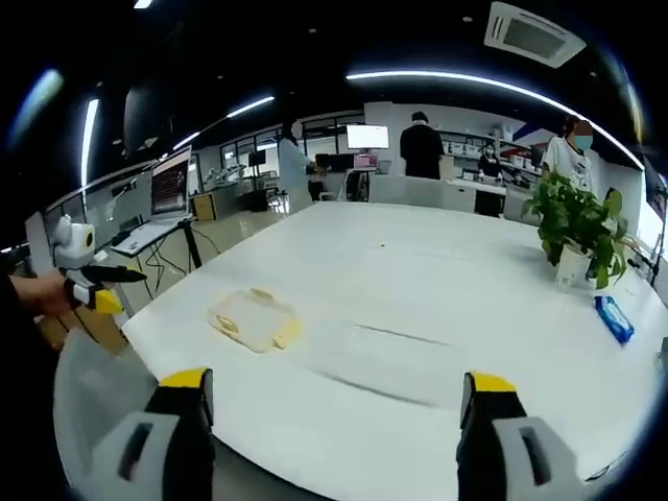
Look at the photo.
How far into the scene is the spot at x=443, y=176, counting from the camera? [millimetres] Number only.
2243
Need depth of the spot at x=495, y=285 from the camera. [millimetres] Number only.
409
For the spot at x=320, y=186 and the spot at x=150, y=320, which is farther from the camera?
spot at x=320, y=186
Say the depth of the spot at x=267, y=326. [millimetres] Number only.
355
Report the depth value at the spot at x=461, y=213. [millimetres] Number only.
981
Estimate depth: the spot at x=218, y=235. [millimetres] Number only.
3428
